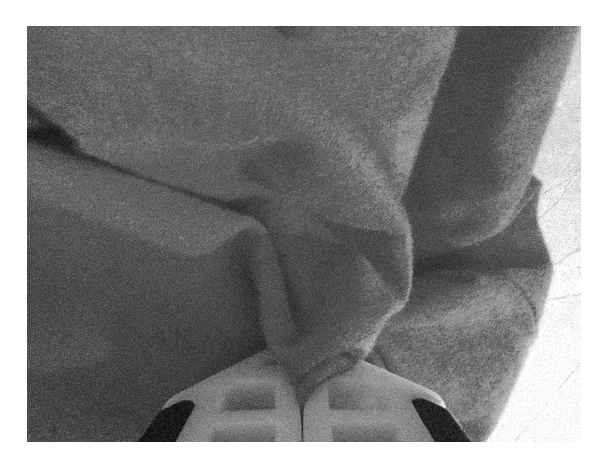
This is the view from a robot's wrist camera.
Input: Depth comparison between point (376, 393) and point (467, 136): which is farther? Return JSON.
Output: {"answer": "point (467, 136)"}
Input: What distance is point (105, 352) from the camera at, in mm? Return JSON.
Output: {"answer_mm": 94}
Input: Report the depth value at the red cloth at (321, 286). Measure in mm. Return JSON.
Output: {"answer_mm": 83}
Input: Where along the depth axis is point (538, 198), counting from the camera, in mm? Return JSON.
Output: {"answer_mm": 111}
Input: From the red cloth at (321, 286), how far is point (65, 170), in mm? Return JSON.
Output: {"answer_mm": 70}
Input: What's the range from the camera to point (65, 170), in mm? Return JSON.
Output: {"answer_mm": 84}
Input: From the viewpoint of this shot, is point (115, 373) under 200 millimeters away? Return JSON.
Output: {"answer": true}
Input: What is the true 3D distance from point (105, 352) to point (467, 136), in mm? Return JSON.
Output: {"answer_mm": 116}
